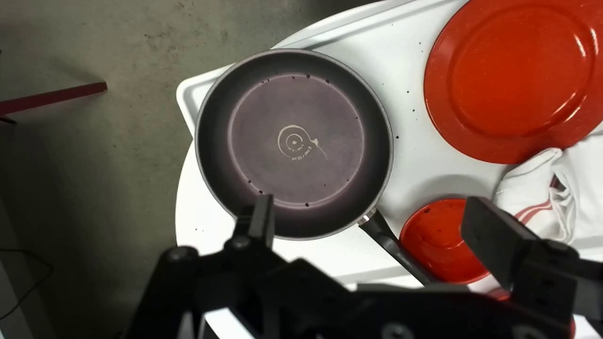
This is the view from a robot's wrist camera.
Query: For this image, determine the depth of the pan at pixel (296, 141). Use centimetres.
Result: The camera is 59.0 centimetres from the pan at pixel (296, 141).
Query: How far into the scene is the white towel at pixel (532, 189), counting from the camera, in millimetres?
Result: Approximately 519 millimetres.
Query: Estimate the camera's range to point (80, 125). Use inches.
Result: It's 64.1 inches away.
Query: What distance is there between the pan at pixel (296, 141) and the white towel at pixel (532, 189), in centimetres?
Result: It comes to 37.0 centimetres.
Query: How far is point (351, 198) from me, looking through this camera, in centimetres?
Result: Its depth is about 60.5 centimetres.
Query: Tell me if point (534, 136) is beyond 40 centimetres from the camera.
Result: yes
